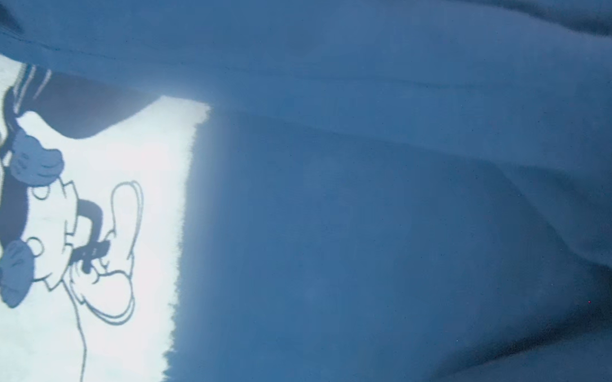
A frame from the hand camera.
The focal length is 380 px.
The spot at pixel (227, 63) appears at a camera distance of 5 inches.
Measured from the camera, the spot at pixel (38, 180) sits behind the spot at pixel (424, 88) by 3 inches.
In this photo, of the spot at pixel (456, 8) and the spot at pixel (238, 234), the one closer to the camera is the spot at pixel (456, 8).
